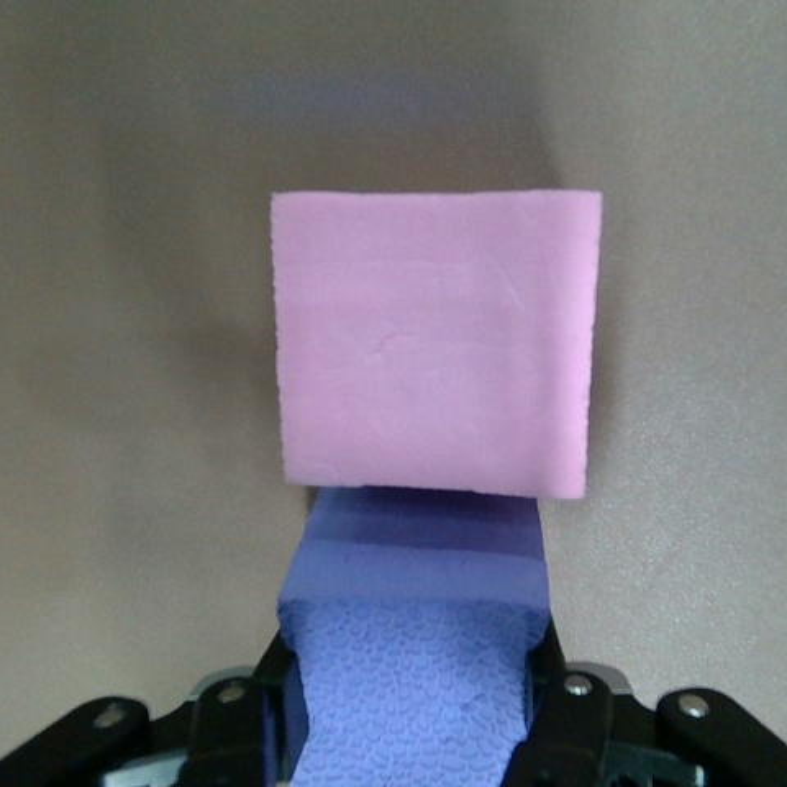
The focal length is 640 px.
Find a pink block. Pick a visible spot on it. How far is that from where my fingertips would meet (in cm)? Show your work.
Where the fingertips would meet: at (421, 627), depth ≈ 16.4 cm
Pink block: at (435, 312), depth ≈ 11.9 cm
Forward = object depth - fingertip depth = 11.9 - 16.4 = -4.5 cm
Right of the fingertips ≈ 0.6 cm
Down from the fingertips ≈ -7.5 cm
Straight-line distance = sqrt(forward^2 + right^2 + down^2) = sqrt((-4.5)^2 + 0.6^2 + (-7.5)^2) = 8.8 cm
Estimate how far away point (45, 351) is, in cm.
19.7
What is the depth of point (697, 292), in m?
0.172
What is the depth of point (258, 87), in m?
0.175
